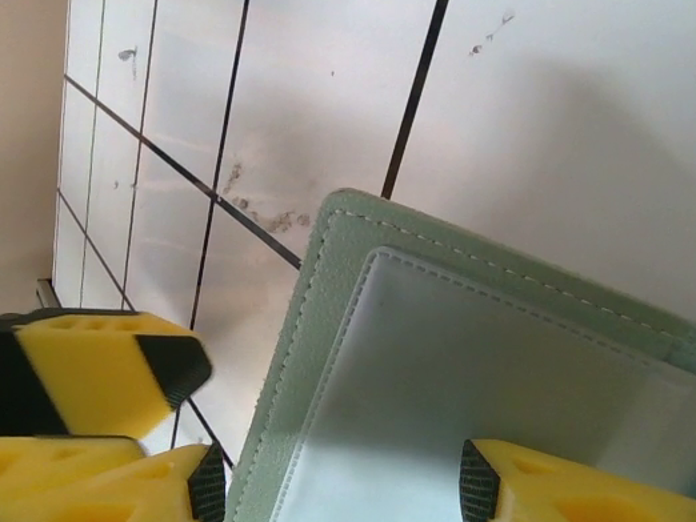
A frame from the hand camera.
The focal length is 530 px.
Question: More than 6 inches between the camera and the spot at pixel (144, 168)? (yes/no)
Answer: Yes.

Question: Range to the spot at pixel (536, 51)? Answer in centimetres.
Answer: 10.9 centimetres from the camera.

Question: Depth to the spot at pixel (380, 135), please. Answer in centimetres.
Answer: It's 14.5 centimetres away.

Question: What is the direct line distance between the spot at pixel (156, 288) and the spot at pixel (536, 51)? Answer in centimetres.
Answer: Roughly 23.0 centimetres.

